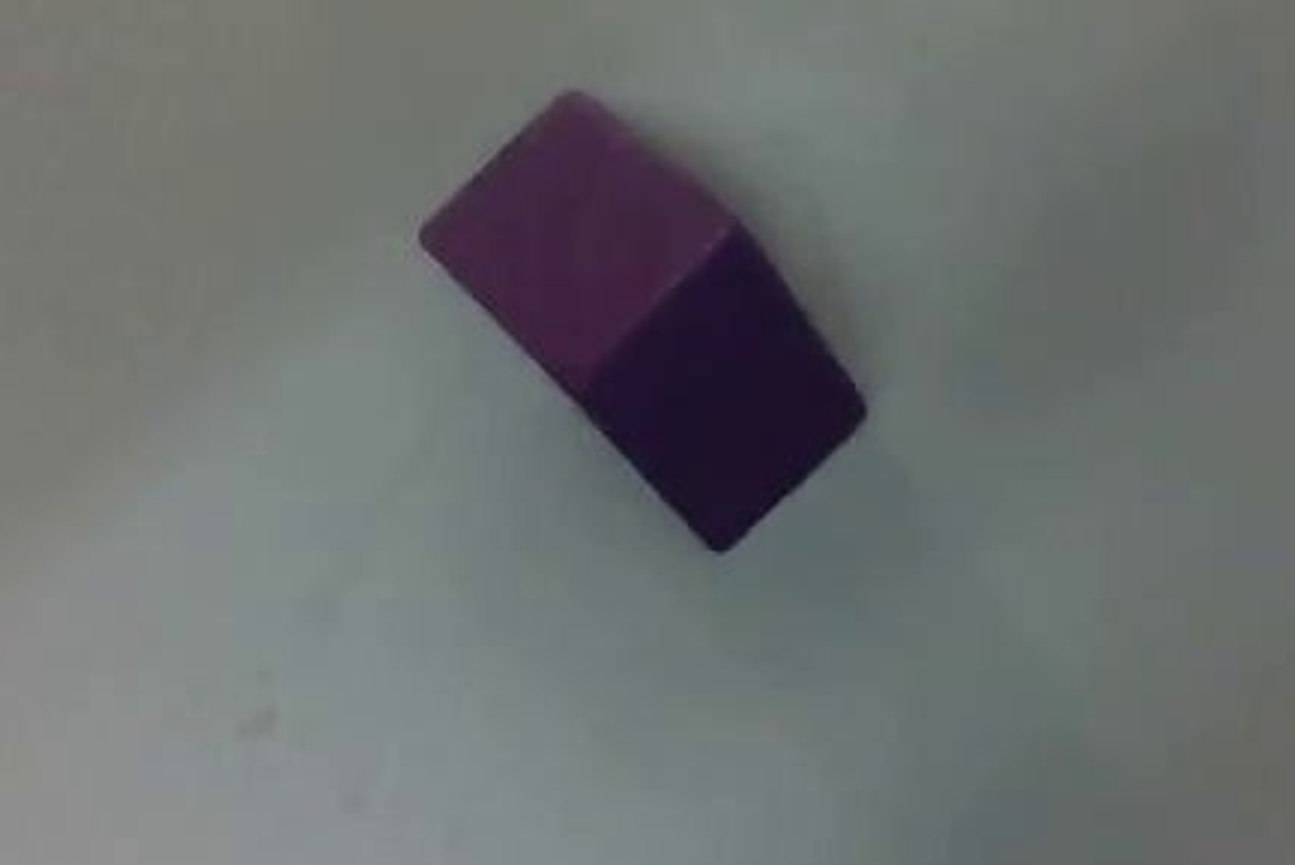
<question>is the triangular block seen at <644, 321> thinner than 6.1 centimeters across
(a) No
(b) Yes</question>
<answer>b</answer>
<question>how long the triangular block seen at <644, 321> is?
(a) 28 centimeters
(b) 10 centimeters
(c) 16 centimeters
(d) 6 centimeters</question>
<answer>d</answer>
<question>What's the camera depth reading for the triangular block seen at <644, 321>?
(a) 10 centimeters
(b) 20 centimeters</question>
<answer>b</answer>
